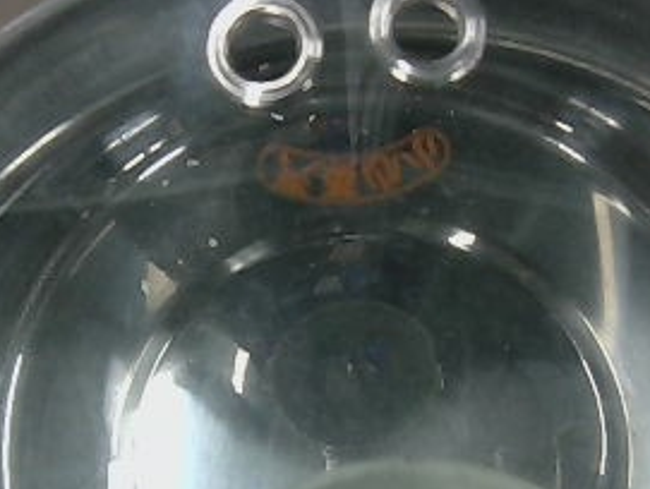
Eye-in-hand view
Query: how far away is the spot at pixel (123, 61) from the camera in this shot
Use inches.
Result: 8.0 inches.
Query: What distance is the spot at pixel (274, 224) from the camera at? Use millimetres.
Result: 237 millimetres.
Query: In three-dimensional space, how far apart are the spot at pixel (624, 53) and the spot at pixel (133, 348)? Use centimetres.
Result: 11.4 centimetres.
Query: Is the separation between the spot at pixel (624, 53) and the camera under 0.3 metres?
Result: Yes.
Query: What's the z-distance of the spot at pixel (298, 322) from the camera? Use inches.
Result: 9.5 inches.
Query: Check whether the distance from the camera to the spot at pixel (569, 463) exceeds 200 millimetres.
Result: Yes.
